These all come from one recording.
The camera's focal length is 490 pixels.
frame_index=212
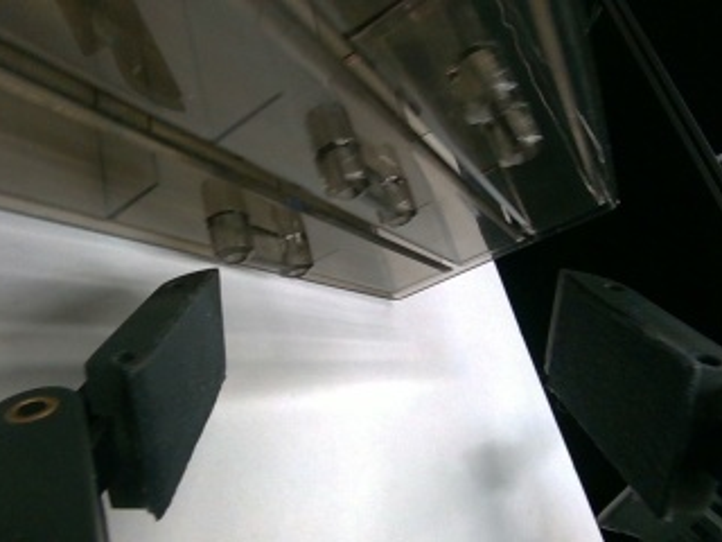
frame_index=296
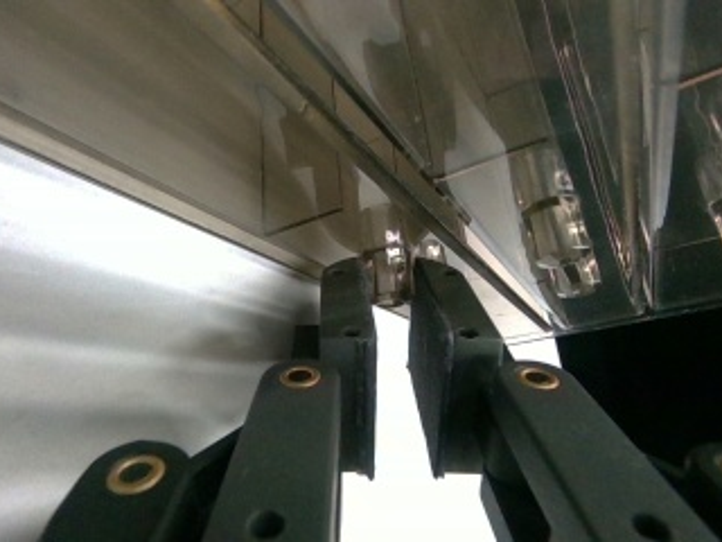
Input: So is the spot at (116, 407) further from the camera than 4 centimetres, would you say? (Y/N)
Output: Y.
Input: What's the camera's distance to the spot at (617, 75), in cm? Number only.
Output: 5.1
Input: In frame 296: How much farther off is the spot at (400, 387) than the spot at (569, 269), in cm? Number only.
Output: 4.4
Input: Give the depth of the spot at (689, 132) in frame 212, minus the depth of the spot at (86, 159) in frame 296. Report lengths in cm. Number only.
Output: 85.5
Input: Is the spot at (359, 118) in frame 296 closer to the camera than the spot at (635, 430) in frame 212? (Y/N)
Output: Y.
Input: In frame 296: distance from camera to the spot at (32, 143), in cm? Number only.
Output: 6.1
